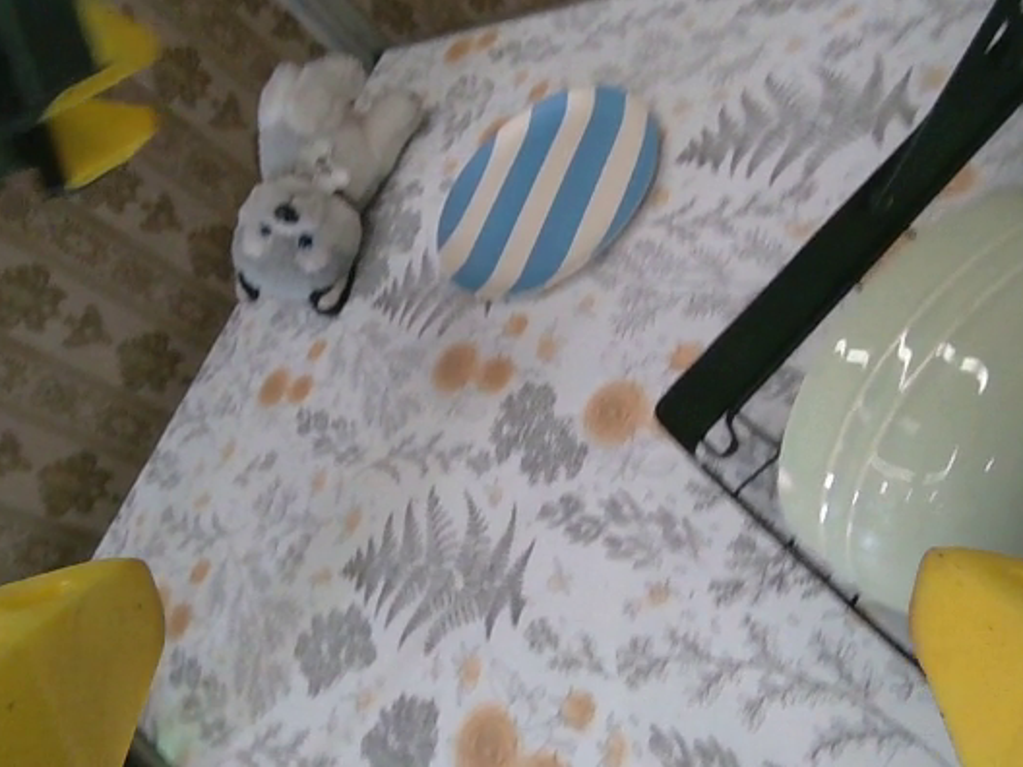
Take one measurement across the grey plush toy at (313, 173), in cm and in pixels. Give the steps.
True span ≈ 23.9 cm
Opposite edges: (263, 295), (359, 64)
Apparent span = √((359 − 263)² + (295 − 64)²) = 250 px
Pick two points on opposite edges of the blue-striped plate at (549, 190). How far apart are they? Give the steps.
True span ≈ 20.2 cm
Opposite edges: (456, 283), (638, 101)
Apparent span = √((638 − 456)² + (283 − 101)²) = 257 px
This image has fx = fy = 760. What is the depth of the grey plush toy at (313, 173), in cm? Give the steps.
Depth = focal length × true span ÷ apparent span = 760 × 23.9 ÷ 250 = 72.7 cm
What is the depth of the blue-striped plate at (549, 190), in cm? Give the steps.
Depth = focal length × true span ÷ apparent span = 760 × 20.2 ÷ 257 = 59.7 cm
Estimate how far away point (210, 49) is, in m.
0.841
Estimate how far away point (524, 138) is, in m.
0.655
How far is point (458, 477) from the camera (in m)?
0.504
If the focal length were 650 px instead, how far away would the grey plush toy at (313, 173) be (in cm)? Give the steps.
Depth = focal length × true span ÷ apparent span = 650 × 23.9 ÷ 250 = 62.1 cm
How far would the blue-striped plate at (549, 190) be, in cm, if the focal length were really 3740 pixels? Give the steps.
Depth = focal length × true span ÷ apparent span = 3740 × 20.2 ÷ 257 = 294.0 cm
